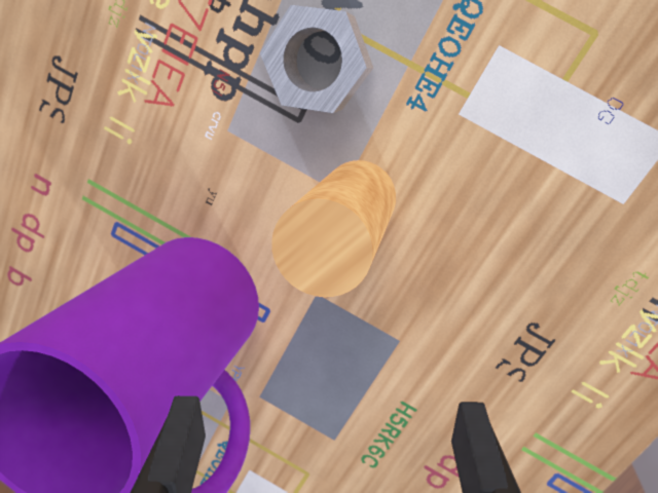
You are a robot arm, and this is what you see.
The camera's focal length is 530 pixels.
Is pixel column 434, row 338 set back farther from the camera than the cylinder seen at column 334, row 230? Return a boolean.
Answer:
true
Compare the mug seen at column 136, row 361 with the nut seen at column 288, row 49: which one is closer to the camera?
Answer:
The closer one is the mug.
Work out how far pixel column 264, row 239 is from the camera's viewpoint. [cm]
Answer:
It's 26.4cm away.
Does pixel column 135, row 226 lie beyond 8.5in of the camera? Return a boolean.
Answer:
true
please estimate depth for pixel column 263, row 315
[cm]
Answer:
Pixel column 263, row 315 sits about 27.8cm away.
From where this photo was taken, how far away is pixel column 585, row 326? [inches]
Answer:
About 9.6in from the camera.
